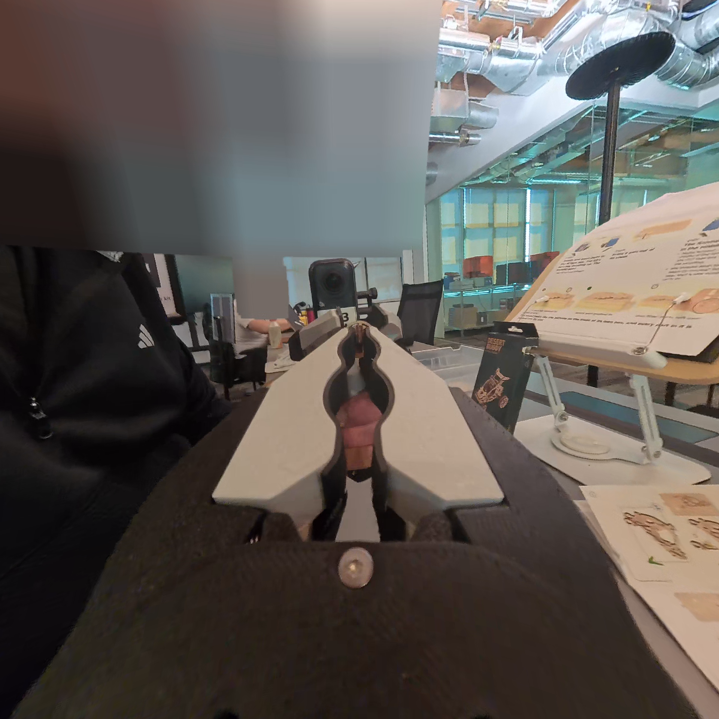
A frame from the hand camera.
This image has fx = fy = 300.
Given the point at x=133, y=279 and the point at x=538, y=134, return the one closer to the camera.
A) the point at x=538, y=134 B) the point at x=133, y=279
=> B
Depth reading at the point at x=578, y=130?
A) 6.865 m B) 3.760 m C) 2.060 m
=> B
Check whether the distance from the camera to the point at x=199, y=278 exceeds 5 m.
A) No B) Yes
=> A
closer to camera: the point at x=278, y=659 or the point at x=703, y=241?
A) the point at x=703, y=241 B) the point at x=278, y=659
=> B
